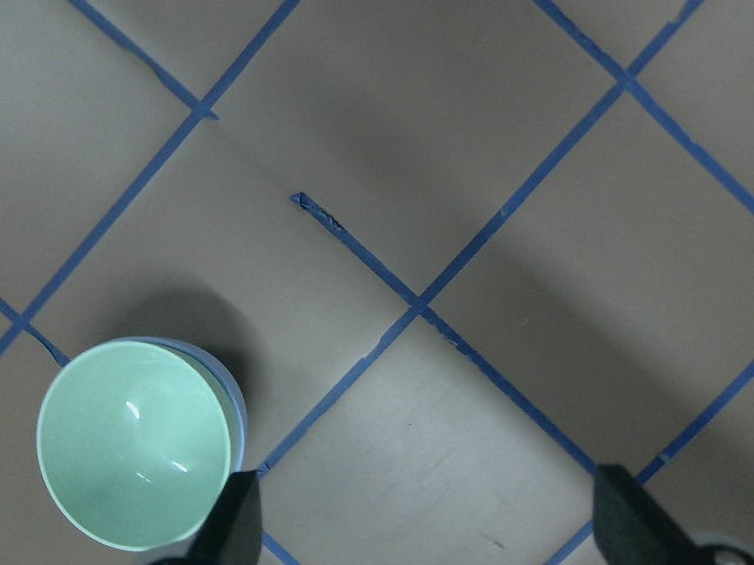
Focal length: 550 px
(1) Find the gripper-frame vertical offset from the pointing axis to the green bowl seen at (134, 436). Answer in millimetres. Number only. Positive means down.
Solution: 100
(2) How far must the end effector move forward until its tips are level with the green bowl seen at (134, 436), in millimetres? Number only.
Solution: 280
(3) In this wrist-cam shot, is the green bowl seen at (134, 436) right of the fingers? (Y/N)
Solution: N.
